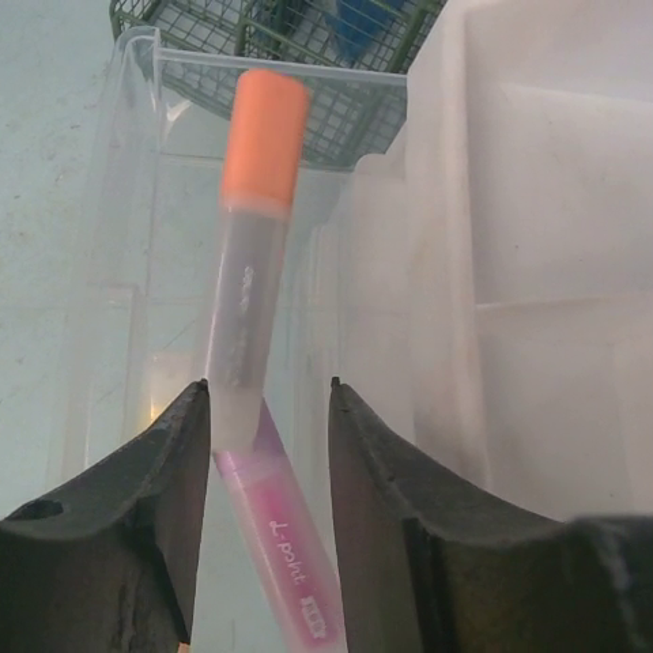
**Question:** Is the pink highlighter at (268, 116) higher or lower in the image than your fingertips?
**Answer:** In the image, the pink highlighter at (268, 116) appears higher than the fingertips.

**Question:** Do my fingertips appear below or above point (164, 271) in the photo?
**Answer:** In the photo, the fingertips are below point (164, 271).

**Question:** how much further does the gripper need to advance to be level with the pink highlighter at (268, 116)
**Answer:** Around 7.1cm forward.

